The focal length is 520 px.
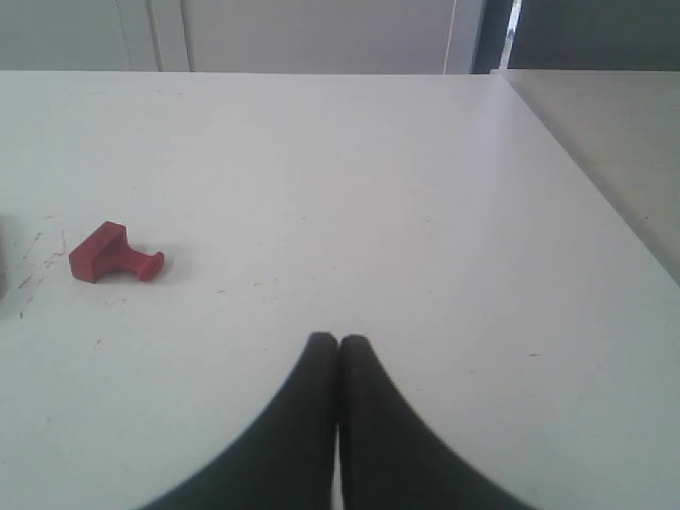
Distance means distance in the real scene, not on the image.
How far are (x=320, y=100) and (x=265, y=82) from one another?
89 millimetres

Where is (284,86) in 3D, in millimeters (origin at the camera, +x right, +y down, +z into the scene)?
(-68, -183, 654)

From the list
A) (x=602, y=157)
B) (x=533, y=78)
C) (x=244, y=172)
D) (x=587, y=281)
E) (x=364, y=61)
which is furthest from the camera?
(x=364, y=61)

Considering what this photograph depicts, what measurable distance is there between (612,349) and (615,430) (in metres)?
0.061

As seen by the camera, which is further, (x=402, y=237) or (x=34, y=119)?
(x=34, y=119)

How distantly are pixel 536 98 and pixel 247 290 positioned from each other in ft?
1.595

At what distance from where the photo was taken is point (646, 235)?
1.411 ft

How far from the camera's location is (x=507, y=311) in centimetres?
34.6

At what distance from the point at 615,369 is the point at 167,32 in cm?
88.4

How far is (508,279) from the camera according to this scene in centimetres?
37.1

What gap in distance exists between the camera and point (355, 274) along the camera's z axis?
0.371m

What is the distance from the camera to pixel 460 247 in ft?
1.313

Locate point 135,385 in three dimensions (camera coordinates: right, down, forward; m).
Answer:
(-0.113, 0.084, 0.293)

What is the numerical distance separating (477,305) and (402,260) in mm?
64

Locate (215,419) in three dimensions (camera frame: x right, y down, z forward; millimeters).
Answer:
(-65, 97, 276)

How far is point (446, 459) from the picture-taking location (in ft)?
0.220

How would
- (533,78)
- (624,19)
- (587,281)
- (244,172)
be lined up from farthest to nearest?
(624,19), (533,78), (244,172), (587,281)

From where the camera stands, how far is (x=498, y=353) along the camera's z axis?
0.317 meters

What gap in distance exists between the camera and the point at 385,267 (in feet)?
1.242

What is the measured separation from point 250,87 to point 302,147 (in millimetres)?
170

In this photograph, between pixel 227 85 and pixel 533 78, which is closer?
pixel 227 85

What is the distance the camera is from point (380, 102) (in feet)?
2.044

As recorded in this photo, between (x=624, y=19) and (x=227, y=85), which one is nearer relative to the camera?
(x=227, y=85)
